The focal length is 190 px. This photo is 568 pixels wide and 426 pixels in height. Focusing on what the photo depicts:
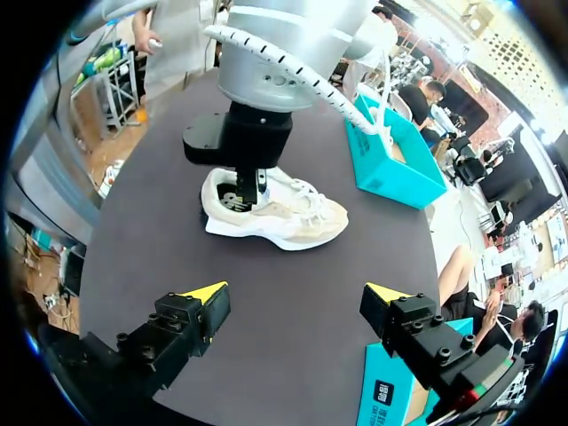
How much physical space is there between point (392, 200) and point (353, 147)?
8.32 inches

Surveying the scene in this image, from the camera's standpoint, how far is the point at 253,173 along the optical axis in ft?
0.690

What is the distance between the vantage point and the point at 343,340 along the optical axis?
0.314 metres

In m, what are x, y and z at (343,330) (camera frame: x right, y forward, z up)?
(0.094, 0.324, -0.229)

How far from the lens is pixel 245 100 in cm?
11.4

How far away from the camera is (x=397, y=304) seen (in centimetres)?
7.2

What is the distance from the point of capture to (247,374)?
235 mm

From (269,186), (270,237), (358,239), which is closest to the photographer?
(269,186)

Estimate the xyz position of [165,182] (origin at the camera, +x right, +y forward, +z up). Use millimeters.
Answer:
(-291, 336, 80)

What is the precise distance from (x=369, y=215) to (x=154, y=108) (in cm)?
106.3

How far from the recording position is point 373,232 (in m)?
0.455

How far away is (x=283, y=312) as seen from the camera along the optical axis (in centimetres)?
30.9

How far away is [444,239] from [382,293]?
1615mm

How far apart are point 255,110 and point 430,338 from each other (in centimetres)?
18.8

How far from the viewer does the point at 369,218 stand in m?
0.472

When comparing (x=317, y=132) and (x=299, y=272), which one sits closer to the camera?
(x=299, y=272)

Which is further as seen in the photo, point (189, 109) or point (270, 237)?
point (189, 109)

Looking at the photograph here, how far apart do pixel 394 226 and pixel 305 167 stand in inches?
12.05

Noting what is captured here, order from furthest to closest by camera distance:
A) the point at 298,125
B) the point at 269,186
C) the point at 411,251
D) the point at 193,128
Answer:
the point at 298,125
the point at 411,251
the point at 269,186
the point at 193,128

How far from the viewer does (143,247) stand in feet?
0.876

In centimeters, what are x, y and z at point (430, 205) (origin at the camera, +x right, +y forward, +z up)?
(115.5, 131.0, 11.1)

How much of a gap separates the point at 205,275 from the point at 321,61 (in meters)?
0.338

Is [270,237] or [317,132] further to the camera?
[317,132]
